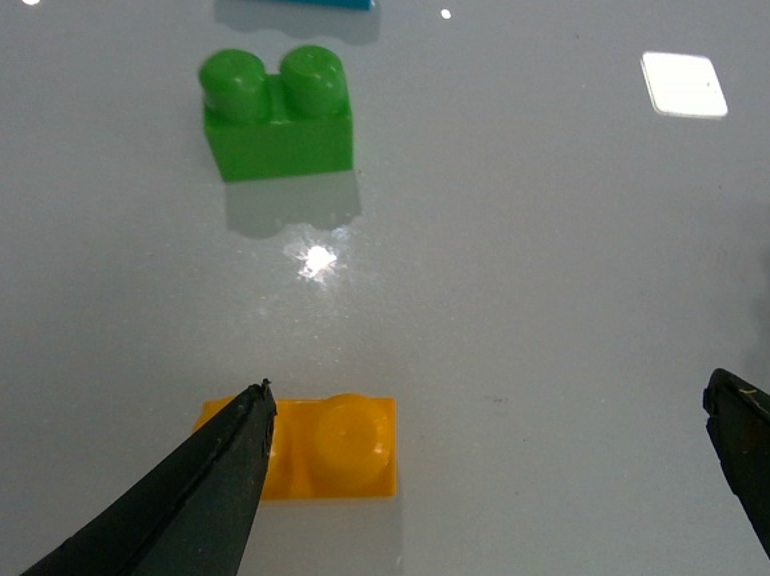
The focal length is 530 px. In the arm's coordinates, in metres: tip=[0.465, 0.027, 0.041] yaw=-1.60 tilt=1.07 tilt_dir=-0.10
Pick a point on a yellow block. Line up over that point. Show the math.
Yellow block: at (334, 450)
Going straight down, the gripper lands at: (398, 482)
Offset right in the picture ≈ -0.026 m
Offset up in the picture ≈ -0.001 m
Picture right, in the arm's axes = (cos(yaw), sin(yaw)) = (cos(-1.60), sin(-1.60)) = (-0.029, -1.000)
Picture up, in the arm's axes = (-sin(yaw), cos(yaw)) = (1.000, -0.029)
Move = offset right × picture right + offset up × picture up = -0.026 × (-0.029, -1.000) + (-0.001) × (1.000, -0.029) = (0.000, 0.026) m
Goal = tip + move = (0.465, 0.027) + (0.000, 0.026) = (0.465, 0.053) m
Distance to move = √(0.000² + 0.026²) = 0.026 m
Already lined up (within 0.02 m)? 0.026 ≥ 0.02, so no
